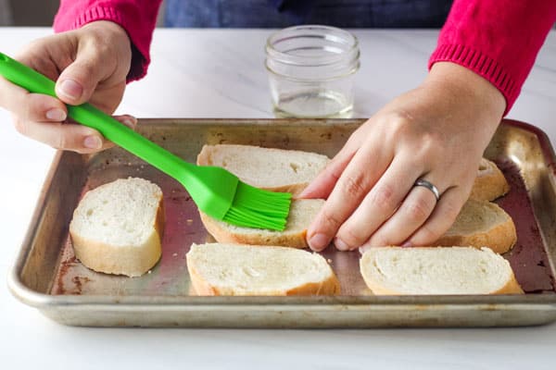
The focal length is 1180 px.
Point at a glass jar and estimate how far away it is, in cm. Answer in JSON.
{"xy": [312, 71], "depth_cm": 93.3}
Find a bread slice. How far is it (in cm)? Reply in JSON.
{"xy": [437, 271], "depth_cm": 76.6}
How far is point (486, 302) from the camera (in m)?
0.708
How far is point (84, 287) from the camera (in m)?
0.781
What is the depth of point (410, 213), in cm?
77.2
